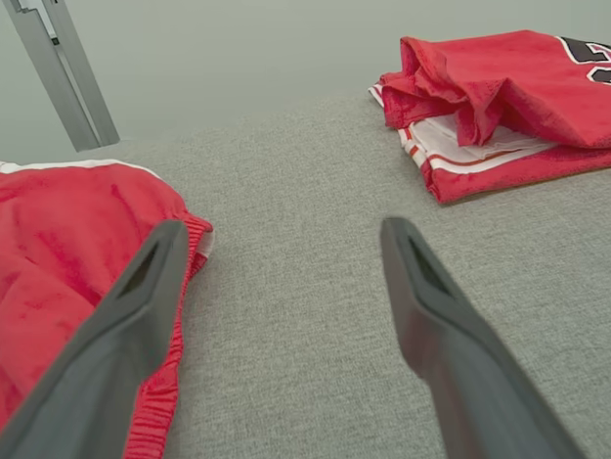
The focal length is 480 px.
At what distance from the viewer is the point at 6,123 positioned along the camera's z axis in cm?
72.6

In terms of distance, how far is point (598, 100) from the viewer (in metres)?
0.33

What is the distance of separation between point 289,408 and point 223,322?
58 mm

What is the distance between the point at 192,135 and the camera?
17.74 inches

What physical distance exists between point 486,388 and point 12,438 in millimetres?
64

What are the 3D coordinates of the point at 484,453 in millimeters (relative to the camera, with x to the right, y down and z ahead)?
(23, 29, 66)

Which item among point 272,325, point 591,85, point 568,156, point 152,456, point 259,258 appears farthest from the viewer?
point 591,85

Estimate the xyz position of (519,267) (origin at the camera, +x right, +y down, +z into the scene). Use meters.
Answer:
(0.106, 0.019, 0.253)

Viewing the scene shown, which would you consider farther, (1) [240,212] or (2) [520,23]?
(2) [520,23]

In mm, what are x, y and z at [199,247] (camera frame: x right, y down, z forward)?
(-59, 10, 270)

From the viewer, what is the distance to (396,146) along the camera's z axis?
359 millimetres

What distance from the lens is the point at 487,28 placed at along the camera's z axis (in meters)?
0.80

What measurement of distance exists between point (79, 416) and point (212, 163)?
13.03 inches

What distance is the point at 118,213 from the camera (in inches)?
12.25

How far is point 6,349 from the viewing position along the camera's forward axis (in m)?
0.21

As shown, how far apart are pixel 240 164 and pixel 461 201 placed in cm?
16.4

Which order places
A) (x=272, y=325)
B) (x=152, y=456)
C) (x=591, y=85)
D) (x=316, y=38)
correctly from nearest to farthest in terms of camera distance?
(x=152, y=456)
(x=272, y=325)
(x=591, y=85)
(x=316, y=38)

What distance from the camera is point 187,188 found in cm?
35.4

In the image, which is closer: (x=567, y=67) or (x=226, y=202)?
(x=226, y=202)

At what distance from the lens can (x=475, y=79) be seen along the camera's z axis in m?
0.28

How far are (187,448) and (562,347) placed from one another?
0.16m

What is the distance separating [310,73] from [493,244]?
589 millimetres

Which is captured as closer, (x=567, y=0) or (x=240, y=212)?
(x=240, y=212)
